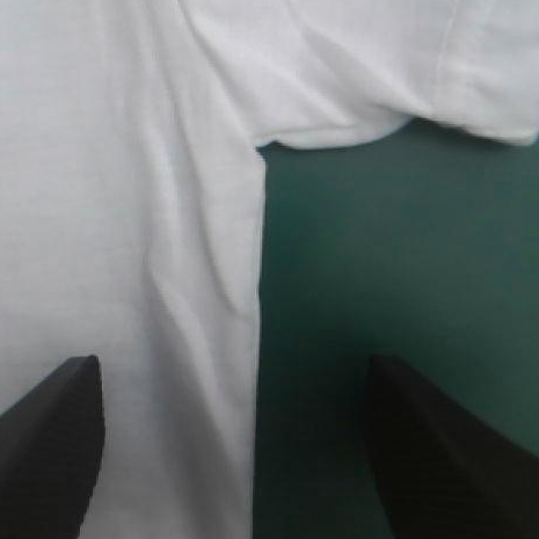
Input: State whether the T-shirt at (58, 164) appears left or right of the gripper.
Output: left
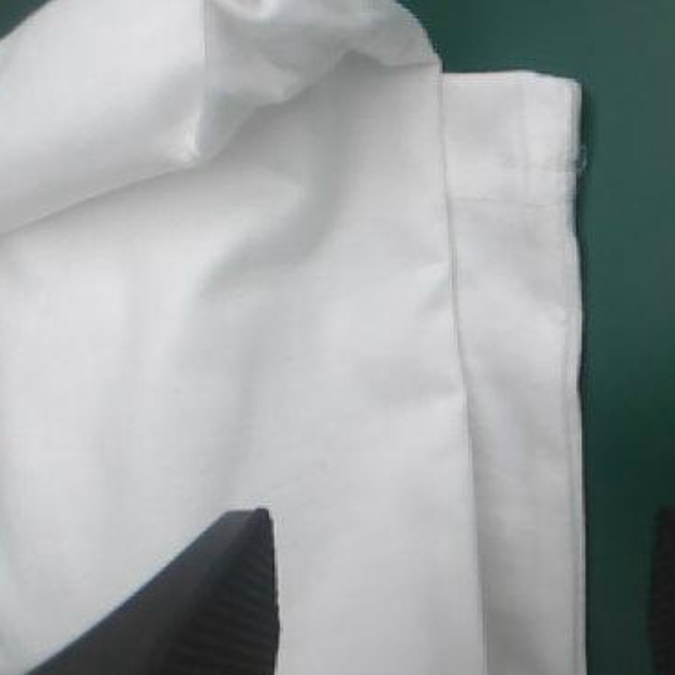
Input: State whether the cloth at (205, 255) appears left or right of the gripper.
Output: left
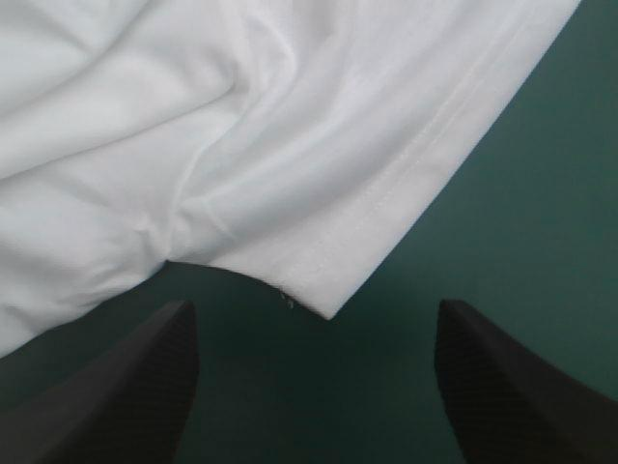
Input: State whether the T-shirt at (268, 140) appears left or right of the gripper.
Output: left
